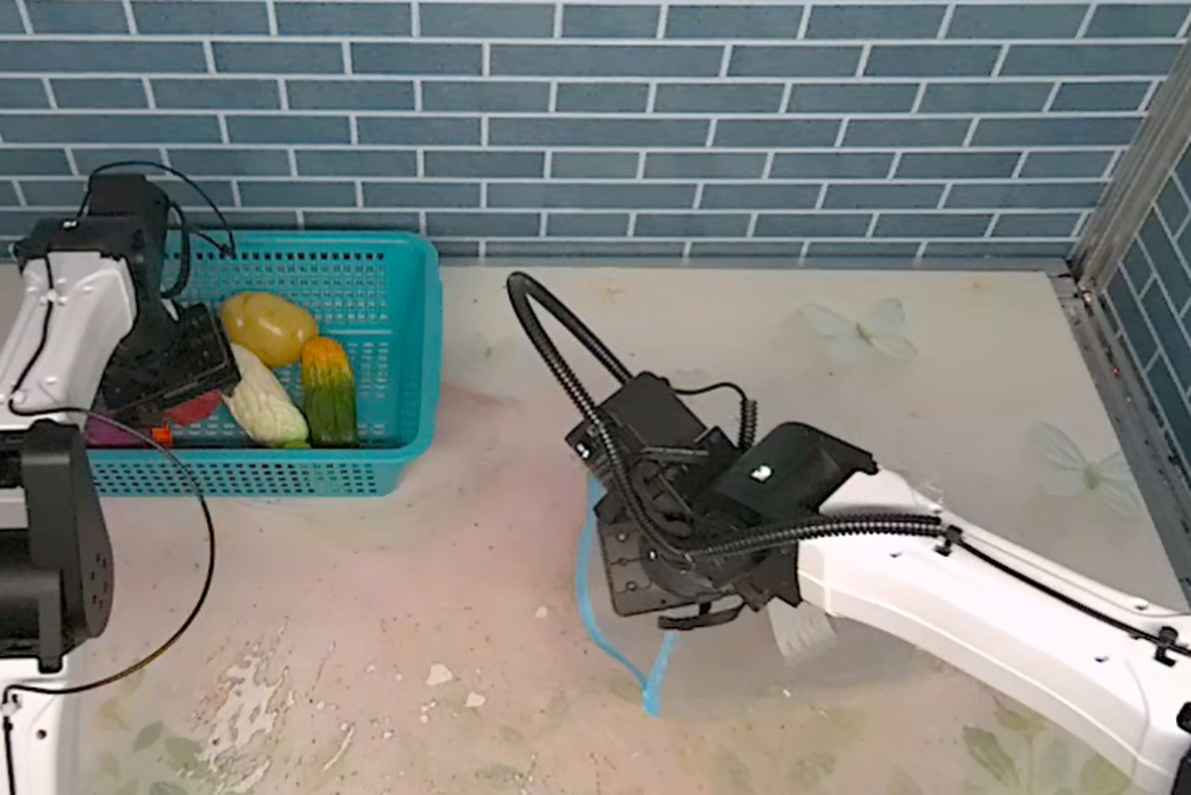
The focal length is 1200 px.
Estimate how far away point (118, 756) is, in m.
0.906
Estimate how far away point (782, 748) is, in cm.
91.4
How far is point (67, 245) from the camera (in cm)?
79.6
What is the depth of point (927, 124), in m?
1.138
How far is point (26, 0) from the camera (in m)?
1.035
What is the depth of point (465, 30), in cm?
105.8
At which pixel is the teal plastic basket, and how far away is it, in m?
(380, 294), 1.144 m
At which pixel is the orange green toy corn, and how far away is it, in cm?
(328, 381), 108.3 cm
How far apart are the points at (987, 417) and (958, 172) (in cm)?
24.5
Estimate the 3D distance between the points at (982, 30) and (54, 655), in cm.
91.5
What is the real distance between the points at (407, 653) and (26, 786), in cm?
36.4
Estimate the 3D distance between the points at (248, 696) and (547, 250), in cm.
56.2
